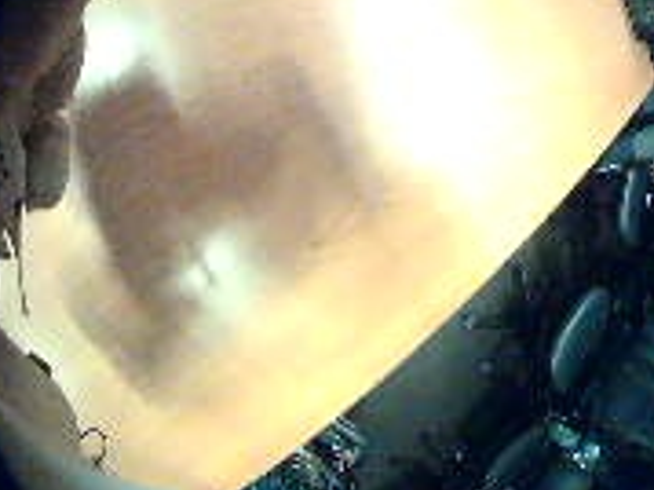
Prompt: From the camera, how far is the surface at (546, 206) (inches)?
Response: about 9.1 in

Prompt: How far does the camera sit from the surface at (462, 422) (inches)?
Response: about 55.9 in

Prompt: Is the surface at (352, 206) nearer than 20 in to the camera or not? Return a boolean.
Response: true

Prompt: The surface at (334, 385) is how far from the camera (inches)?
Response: about 8.0 in

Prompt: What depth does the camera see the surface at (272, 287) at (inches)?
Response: about 7.0 in

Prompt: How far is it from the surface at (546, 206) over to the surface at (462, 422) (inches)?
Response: about 70.0 in

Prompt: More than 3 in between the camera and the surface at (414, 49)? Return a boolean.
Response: true

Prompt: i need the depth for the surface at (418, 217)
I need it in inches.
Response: about 7.6 in

